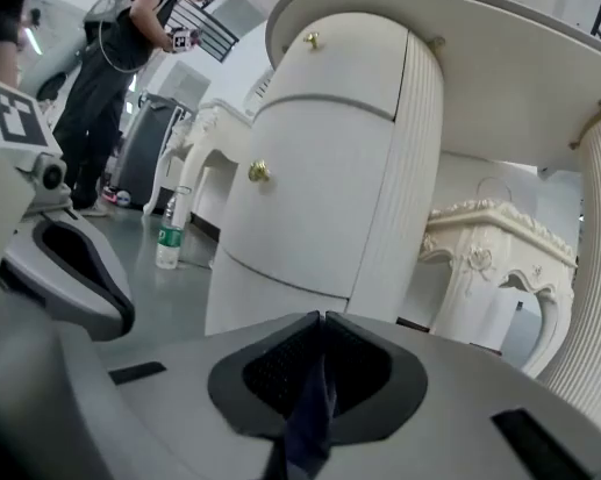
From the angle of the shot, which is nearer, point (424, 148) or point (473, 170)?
point (424, 148)

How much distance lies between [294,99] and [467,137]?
0.571m

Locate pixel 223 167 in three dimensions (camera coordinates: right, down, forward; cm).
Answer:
(-64.2, -58.0, 134.4)

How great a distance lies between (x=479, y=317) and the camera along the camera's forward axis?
12.9 centimetres

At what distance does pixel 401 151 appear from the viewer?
0.181 metres

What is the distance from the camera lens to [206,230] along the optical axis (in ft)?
4.735

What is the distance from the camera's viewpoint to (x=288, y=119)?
0.199m

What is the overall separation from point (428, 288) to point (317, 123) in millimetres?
584

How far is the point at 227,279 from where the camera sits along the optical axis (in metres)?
0.246

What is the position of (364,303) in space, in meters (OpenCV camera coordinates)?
(0.078, 0.081, 0.203)

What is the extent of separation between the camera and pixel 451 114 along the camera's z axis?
0.307 m

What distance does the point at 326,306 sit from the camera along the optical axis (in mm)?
199

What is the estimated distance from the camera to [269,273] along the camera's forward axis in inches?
8.04

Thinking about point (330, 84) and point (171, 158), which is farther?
point (171, 158)

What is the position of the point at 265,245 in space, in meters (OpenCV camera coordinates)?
(-0.041, 0.007, 0.205)

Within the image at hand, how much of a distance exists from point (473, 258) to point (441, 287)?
42.7cm

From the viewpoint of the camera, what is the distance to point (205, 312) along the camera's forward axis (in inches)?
19.86

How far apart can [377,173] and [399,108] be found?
9.9 cm

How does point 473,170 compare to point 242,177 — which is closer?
point 242,177

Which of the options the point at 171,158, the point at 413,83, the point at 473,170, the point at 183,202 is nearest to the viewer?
the point at 413,83

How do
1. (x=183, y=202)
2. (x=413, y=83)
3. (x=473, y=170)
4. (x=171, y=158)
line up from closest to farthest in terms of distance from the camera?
(x=413, y=83) < (x=473, y=170) < (x=183, y=202) < (x=171, y=158)

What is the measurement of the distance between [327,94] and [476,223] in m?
0.248

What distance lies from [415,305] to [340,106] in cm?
61.6
